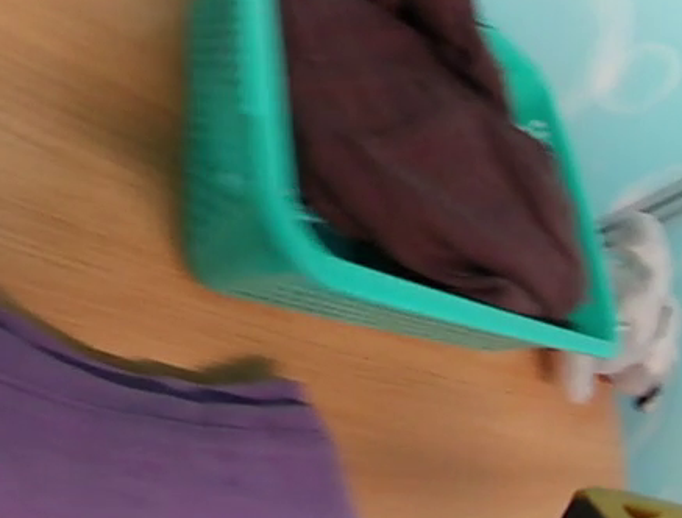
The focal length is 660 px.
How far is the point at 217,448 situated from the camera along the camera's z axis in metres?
0.283

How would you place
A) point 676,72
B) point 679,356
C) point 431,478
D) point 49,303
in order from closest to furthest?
point 49,303
point 431,478
point 676,72
point 679,356

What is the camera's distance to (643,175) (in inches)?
30.19

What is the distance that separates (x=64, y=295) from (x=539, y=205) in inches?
10.93

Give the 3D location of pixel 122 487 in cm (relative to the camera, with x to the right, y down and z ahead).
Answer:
(-8.7, 9.5, 24.6)

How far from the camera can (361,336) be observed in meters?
0.400

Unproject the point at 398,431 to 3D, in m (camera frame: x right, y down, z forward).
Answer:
(0.036, 0.106, 0.395)

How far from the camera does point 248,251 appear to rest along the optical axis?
0.892 ft

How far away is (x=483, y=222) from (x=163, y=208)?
6.51 inches

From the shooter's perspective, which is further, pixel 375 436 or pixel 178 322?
pixel 375 436

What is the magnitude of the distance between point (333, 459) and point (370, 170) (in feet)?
0.472

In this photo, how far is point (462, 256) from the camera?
33.3 cm

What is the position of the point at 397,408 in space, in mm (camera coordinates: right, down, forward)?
(36, 92, 402)

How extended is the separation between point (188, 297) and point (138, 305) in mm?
30

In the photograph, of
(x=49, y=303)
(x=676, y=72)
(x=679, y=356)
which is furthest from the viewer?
(x=679, y=356)

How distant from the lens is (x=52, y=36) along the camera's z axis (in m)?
0.308

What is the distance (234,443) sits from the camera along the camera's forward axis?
28.9 centimetres

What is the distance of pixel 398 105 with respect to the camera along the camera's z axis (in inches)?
13.53

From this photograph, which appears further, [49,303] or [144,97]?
[144,97]

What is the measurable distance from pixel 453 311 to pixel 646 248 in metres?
0.353

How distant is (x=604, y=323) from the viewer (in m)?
0.457

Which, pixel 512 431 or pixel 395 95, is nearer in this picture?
pixel 395 95

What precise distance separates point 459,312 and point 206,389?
12.0 cm
